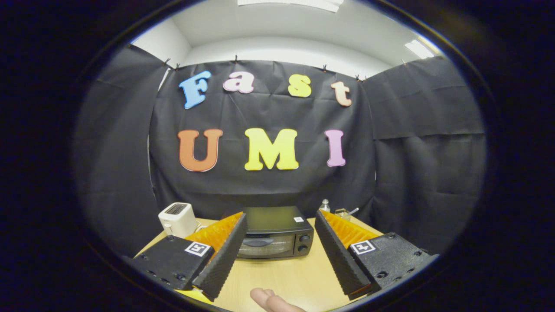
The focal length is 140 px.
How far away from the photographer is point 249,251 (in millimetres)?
396

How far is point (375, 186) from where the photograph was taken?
103.4 centimetres

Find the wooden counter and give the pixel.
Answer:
(282, 277)

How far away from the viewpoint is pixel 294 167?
3.060ft

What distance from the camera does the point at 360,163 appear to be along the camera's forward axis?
1036 mm

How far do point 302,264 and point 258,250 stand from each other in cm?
18.7

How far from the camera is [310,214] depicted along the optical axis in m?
0.914

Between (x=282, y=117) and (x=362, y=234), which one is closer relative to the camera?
(x=362, y=234)

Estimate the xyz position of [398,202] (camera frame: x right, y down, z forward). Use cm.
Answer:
(90.6, 35.8, 76.8)

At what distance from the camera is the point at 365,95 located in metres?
1.119

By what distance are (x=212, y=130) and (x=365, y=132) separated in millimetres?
1224

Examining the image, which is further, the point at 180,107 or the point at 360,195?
the point at 360,195

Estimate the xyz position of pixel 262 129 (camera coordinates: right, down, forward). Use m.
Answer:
(-0.126, -0.252, 0.935)

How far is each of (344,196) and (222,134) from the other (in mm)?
1030

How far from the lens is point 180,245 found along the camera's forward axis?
0.189ft

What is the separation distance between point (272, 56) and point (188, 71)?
31.32 inches

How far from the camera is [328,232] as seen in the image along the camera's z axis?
0.101m

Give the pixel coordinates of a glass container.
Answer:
[343,213]

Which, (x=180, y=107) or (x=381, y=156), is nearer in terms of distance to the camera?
(x=180, y=107)

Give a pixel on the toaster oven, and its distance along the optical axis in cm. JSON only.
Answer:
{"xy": [273, 236], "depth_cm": 38.3}
